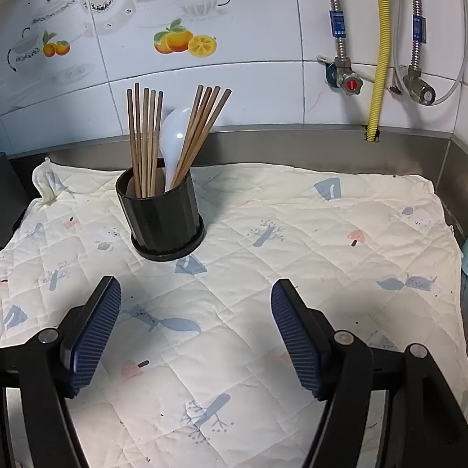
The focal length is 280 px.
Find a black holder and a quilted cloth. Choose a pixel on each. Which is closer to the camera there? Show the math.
Black holder: at (166, 223), depth ≈ 35.6 cm
Quilted cloth: at (196, 392), depth ≈ 23.4 cm
Comparison: 23.4 < 35.6
Answer: quilted cloth
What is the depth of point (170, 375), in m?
0.25
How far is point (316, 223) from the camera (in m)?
0.39
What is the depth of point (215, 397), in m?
0.23
